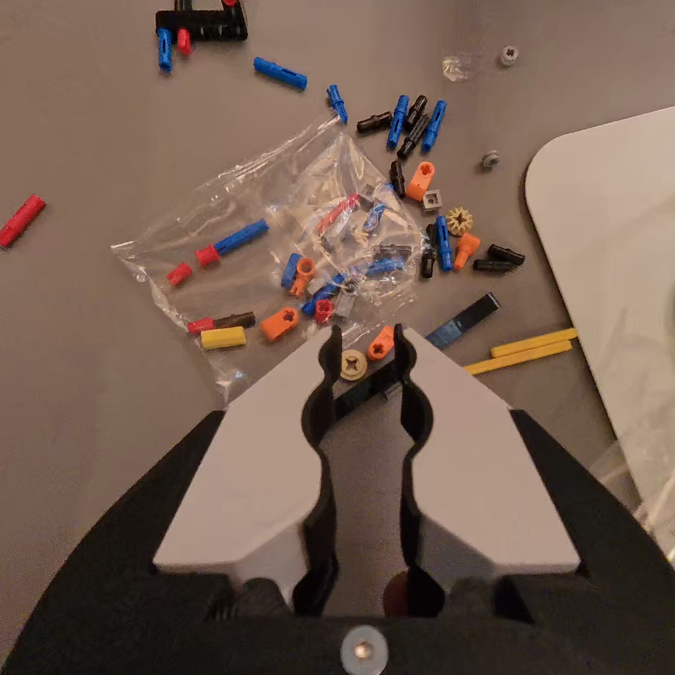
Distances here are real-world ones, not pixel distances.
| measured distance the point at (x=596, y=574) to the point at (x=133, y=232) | 194 mm |
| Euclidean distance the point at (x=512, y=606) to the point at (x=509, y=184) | 183 mm |
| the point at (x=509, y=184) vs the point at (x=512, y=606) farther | the point at (x=509, y=184) |
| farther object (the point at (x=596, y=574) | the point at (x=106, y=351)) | the point at (x=106, y=351) |
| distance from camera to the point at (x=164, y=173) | 189 mm |
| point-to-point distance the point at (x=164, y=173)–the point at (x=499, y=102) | 157 mm |
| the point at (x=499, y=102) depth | 199 mm |
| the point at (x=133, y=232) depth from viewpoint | 183 mm |
